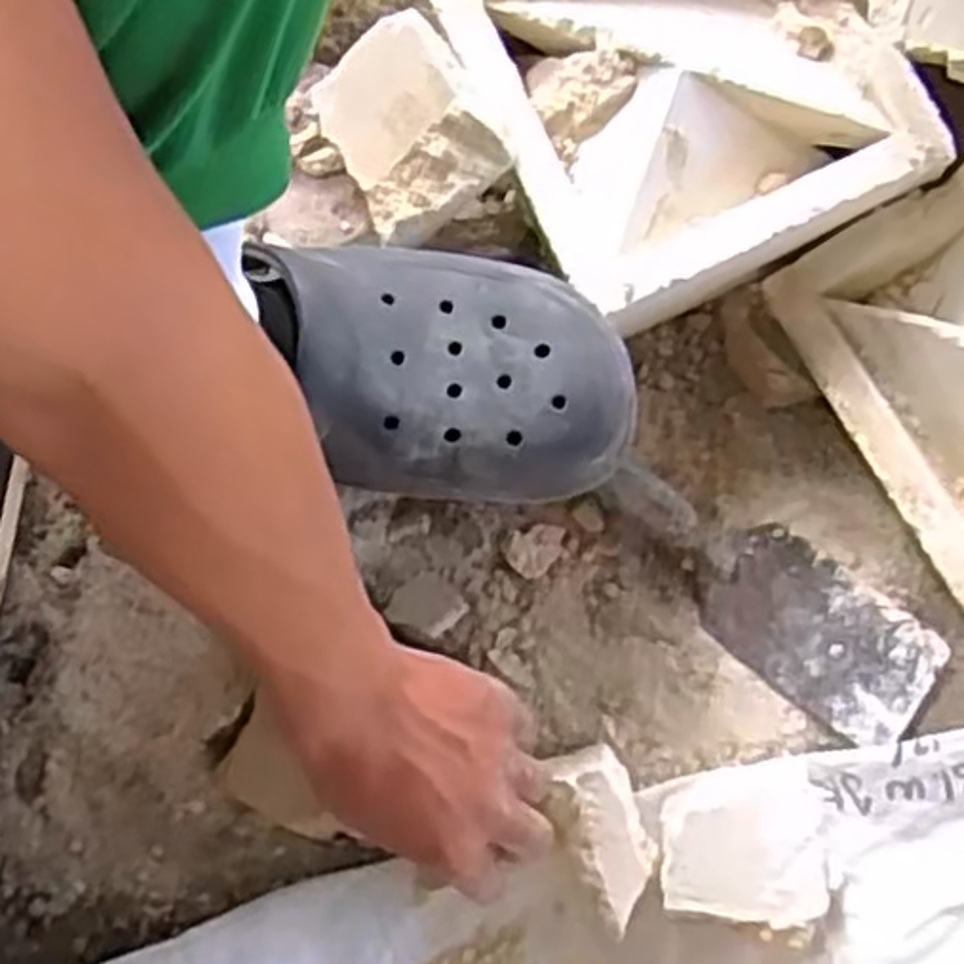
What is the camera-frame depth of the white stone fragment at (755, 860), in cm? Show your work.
Edges: (659, 851), (825, 851)
Physical size parallel to the image plane ≈ 7.9 cm
Apparent size = 825 - 659 = 166 px
Focal length ≈ 1190 px
Distance = focal length × physical size / apparent size = 1190 × 7.9 / 166 = 56.6 cm
